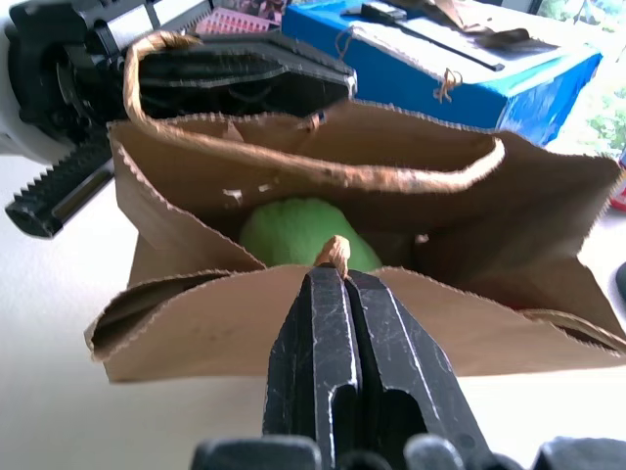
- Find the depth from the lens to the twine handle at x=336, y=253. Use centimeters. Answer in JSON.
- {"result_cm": 9}
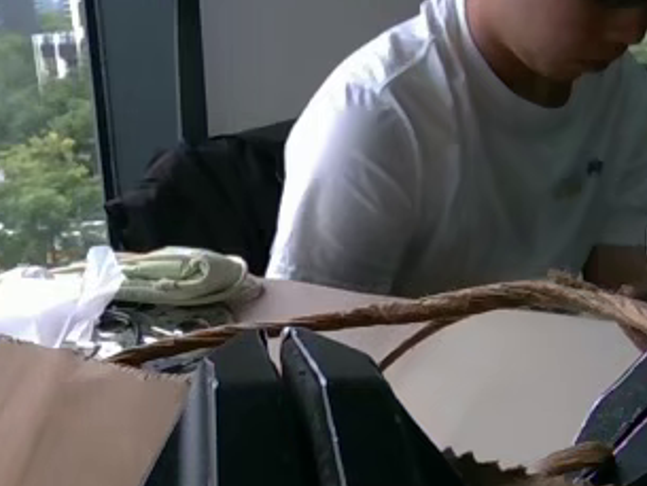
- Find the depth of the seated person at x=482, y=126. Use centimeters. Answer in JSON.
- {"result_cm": 88}
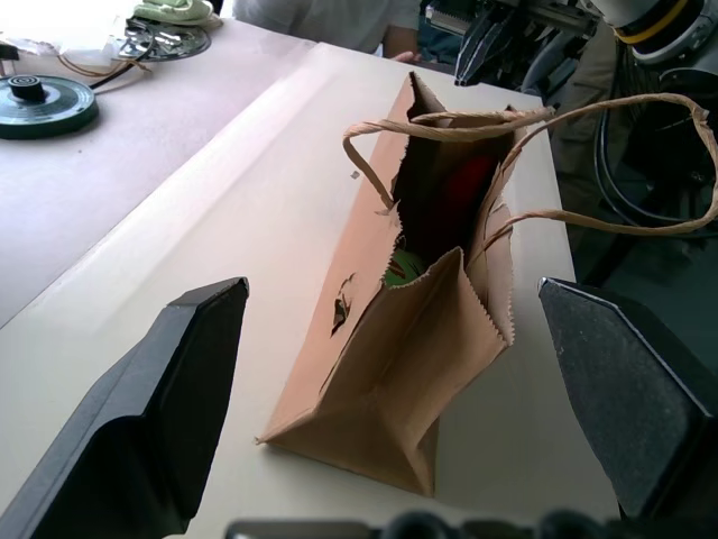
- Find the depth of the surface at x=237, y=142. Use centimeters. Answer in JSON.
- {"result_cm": 45}
